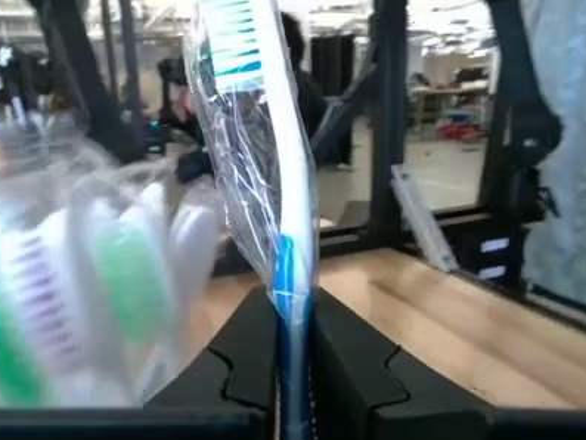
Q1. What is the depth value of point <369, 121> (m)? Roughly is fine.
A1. 0.63 meters.

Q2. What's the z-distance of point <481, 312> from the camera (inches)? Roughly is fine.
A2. 18 inches.

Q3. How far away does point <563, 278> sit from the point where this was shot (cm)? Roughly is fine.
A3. 227 centimeters.

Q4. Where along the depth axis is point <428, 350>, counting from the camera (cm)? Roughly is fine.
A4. 40 centimeters.

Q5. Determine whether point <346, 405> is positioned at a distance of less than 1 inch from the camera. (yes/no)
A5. No.

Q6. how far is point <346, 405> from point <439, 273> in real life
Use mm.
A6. 520 millimeters.

